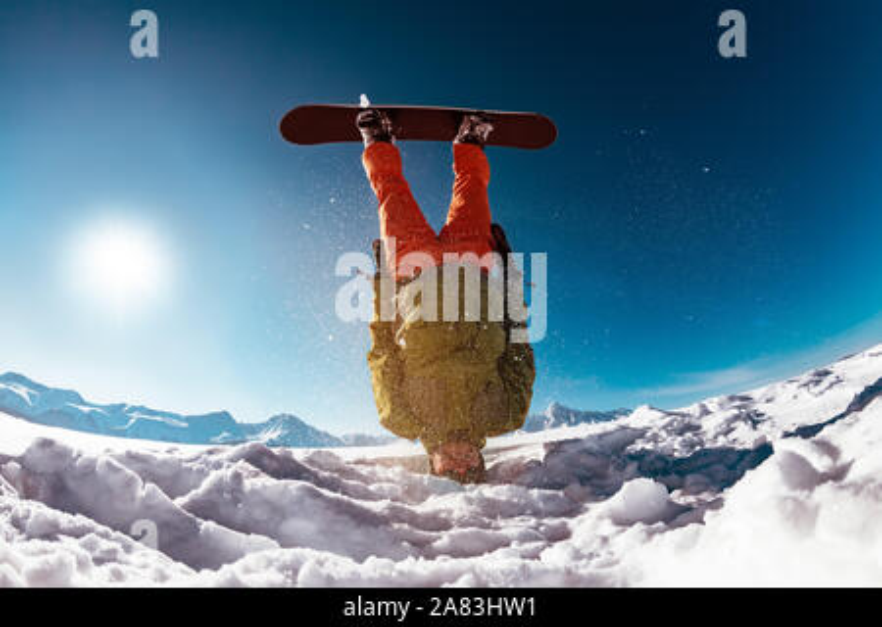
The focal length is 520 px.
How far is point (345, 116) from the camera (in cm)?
283.6
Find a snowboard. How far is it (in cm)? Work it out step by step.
Location: (414, 124)
Opposite edges: (283, 120), (555, 128)
Size in pixels = √((555 - 283)² + (128 - 120)²) = 272 px
True size ≈ 152.3 cm
Depth = focal length × true size / size in pixels = 520 × 152.3 / 272 = 291.2 cm
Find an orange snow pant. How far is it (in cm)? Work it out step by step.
Location: (414, 220)
Opposite edges: (371, 185), (490, 234)
Size in pixels = √((490 - 371)² + (234 - 185)²) = 129 px
True size ≈ 60.8 cm
Depth = focal length × true size / size in pixels = 520 × 60.8 / 129 = 245.1 cm
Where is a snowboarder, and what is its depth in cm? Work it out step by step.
Location: (440, 351)
Opposite edges: (381, 112), (463, 481)
Size in pixels = √((463 - 381)² + (481 - 112)²) = 378 px
True size ≈ 149.3 cm
Depth = focal length × true size / size in pixels = 520 × 149.3 / 378 = 205.4 cm
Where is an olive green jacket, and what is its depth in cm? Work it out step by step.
Location: (445, 367)
Opposite edges: (375, 298), (514, 430)
Size in pixels = √((514 - 375)² + (430 - 298)²) = 192 px
True size ≈ 74.1 cm
Depth = focal length × true size / size in pixels = 520 × 74.1 / 192 = 200.7 cm
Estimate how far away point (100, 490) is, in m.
1.199
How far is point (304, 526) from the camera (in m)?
1.250
